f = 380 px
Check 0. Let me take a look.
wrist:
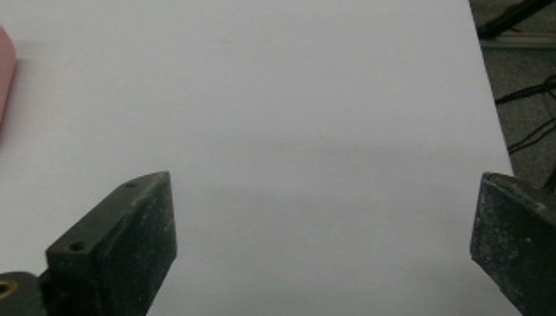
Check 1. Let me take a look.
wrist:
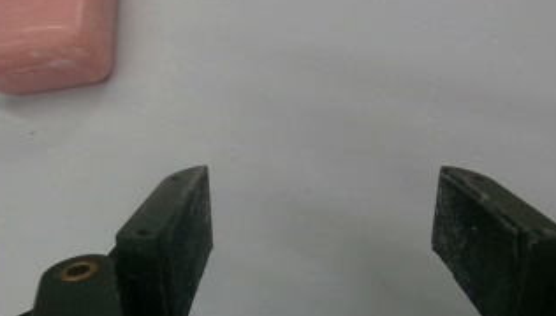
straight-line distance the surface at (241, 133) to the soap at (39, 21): 9 cm
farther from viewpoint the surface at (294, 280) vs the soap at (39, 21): The soap at (39, 21)
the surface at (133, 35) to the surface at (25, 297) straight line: 12 cm
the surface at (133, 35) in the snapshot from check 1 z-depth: 18 cm
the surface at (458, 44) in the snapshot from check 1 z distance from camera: 16 cm
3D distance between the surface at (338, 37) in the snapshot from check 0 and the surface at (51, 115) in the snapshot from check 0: 14 cm
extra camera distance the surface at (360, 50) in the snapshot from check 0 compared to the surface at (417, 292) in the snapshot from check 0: 7 cm
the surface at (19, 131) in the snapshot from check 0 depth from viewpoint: 17 cm
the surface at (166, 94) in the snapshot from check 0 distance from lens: 17 cm
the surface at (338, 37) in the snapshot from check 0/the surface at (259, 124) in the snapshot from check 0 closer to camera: The surface at (259, 124) in the snapshot from check 0
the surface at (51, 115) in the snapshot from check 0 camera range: 17 cm
